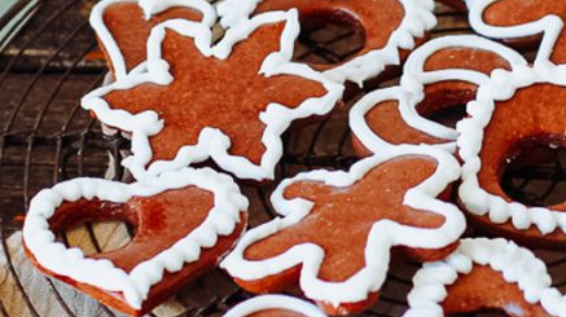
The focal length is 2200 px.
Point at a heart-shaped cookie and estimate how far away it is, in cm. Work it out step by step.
Position in the image: (156, 228)
Endpoints: (26, 246), (246, 220)
Size in pixels = sqrt((246 - 26)**2 + (246 - 220)**2) = 222 px
Real size ~ 5.4 cm
Distance = focal length * real size / size in pixels = 2200 * 5.4 / 222 = 53.5 cm
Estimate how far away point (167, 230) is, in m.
0.537
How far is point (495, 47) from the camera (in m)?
0.579
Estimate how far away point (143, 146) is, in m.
0.558
